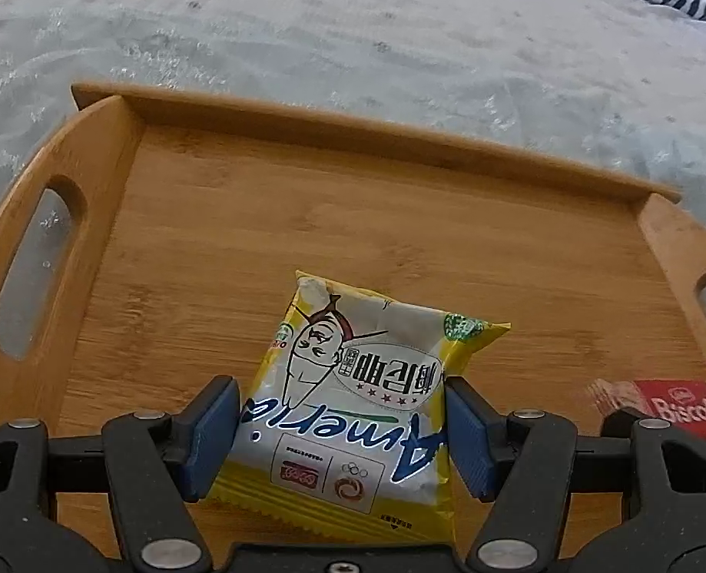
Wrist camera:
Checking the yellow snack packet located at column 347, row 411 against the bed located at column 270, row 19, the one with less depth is the yellow snack packet.
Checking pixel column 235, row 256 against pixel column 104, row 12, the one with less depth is pixel column 235, row 256.
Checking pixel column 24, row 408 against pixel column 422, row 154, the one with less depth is pixel column 24, row 408.
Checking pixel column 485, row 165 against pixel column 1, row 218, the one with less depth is pixel column 1, row 218.
